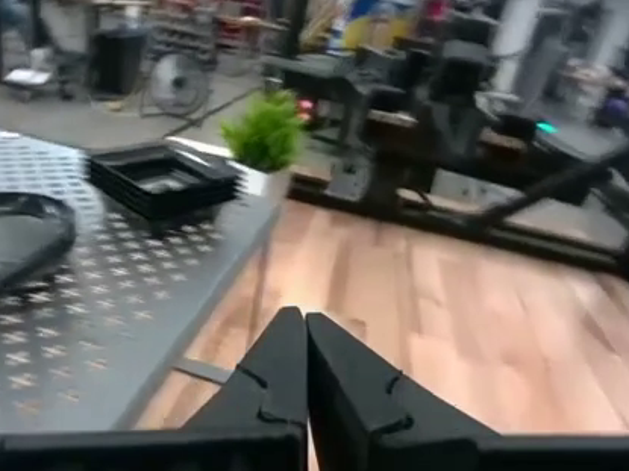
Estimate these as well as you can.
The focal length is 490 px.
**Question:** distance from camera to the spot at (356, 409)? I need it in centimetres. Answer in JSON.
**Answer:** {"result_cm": 6.6}

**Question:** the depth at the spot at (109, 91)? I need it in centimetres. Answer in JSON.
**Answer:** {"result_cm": 358.8}

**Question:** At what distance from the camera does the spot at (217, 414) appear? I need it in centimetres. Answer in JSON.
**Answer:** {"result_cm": 6.2}

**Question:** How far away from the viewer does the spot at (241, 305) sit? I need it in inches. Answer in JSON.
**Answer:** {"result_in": 22.4}

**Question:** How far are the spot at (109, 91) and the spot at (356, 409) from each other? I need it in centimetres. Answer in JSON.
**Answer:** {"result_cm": 400.7}

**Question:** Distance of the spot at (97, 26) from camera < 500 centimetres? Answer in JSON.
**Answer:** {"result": true}

